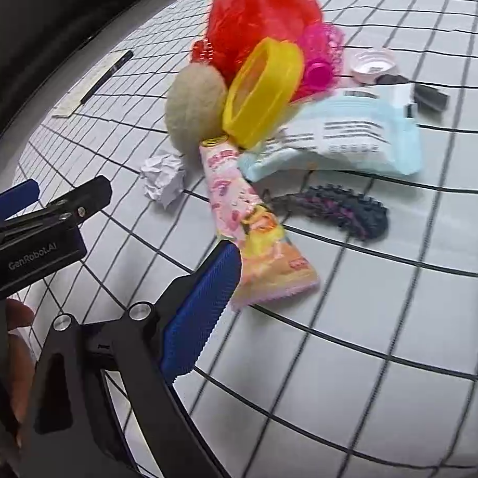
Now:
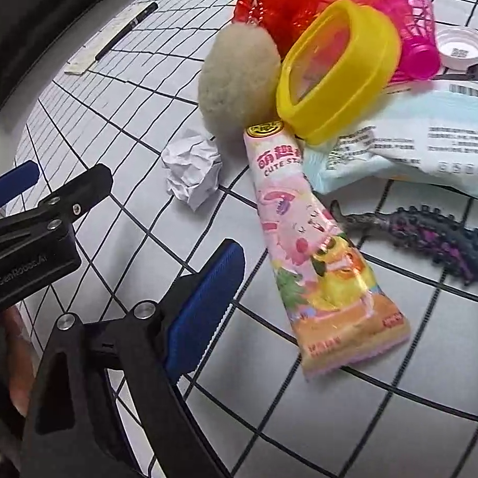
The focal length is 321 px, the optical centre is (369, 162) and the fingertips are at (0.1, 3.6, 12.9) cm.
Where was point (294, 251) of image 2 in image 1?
[230, 221]
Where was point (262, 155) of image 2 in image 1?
[211, 158]
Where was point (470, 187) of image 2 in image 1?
[357, 163]
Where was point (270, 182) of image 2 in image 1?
[216, 175]
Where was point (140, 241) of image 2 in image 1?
[124, 240]
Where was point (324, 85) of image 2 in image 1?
[247, 102]
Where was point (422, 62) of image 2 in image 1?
[317, 76]
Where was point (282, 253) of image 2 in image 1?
[222, 224]
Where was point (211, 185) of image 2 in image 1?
[178, 187]
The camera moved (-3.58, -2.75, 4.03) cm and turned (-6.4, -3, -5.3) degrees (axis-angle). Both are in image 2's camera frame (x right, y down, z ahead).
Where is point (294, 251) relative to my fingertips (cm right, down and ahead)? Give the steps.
Match in image 1: (230, 221)
Lens distortion: noticeable, but triangulation still works here
Without the rotation = (230, 221) rotated by (6.4, 3, 5.3) degrees = (248, 172)
Shift in y = 172 − 251 = -79 px
Pixels from centre = 172 − 162 = 10 px
Depth = (focal length × move down − pixels from centre × move ahead) / shift = (321 × (-2.75) − 10 × 4.03) / (-79) = (-882.75 − 40.3) / (-79) = -923.05 / (-79) = 11.7 cm
Right of the camera ≈ -2.9 cm
Down from the camera ≈ 3.4 cm
From the fingertips = (right, down, depth) − fingertips = (-2.9, 3.4, 11.7) − (0.1, 3.6, 12.9) = (-3.0, -0.2, -1.2) cm
Between the fingers? maybe
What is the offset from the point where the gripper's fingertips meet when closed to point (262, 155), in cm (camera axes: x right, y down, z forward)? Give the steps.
Match in image 1: (211, 158)
Lens distortion: noticeable, but triangulation still works here
Without the rotation = (211, 158) rotated by (6.4, 3, 5.3) degrees = (233, 109)
Shift in y = 109 − 155 = -46 px
Pixels from centre = 109 − 162 = -53 px
Depth = (focal length × move down − pixels from centre × move ahead) / shift = (321 × (-2.75) − (-53) × 4.03) / (-46) = (-882.75 − (-213.59)) / (-46) = -669.16 / (-46) = 14.5 cm
Right of the camera ≈ -5.0 cm
Down from the camera ≈ -0.3 cm
From the fingertips = (right, down, depth) − fingertips = (-5.0, -0.3, 14.5) − (0.1, 3.6, 12.9) = (-5.1, -3.9, 1.6) cm
Between the fingers? no
